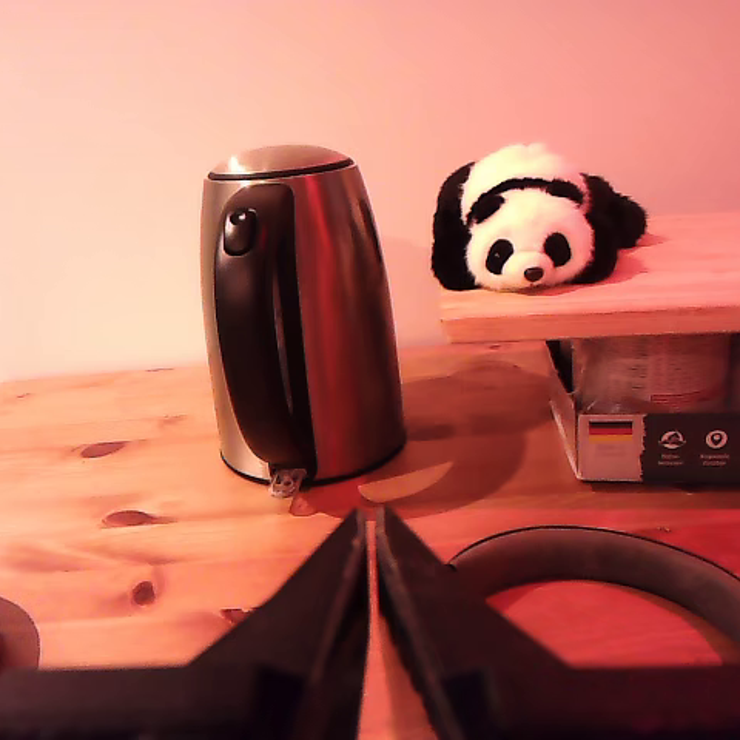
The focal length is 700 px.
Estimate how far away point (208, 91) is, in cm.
72.6
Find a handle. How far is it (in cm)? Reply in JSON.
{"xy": [255, 289], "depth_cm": 40.5}
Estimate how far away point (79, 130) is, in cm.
74.4
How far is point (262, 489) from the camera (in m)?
0.535
